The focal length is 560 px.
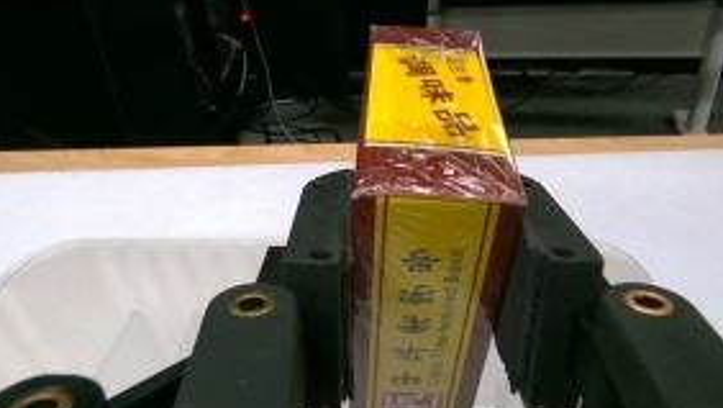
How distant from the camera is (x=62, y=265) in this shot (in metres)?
0.228

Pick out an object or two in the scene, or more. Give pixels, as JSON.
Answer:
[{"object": "clear tray", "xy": [19, 324]}]

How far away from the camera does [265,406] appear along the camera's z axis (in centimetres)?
5.6

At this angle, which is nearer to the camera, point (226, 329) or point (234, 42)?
point (226, 329)

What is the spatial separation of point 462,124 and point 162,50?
1511 millimetres

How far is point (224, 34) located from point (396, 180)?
1909 mm

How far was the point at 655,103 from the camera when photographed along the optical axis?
70.21 inches

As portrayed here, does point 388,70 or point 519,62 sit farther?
point 519,62

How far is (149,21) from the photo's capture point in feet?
4.617

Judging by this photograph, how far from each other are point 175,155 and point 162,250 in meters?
0.302

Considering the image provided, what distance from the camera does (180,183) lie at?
0.429 metres

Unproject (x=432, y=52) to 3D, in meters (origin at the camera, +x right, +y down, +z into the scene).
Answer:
(0.016, -0.034, 0.125)

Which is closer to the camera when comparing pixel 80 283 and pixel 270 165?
pixel 80 283

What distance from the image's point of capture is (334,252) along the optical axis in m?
0.080

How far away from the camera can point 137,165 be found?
491mm

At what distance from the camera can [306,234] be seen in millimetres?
85

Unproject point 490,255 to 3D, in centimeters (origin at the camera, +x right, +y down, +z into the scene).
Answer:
(2.0, 0.8, 8.6)

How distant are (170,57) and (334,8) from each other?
522 millimetres
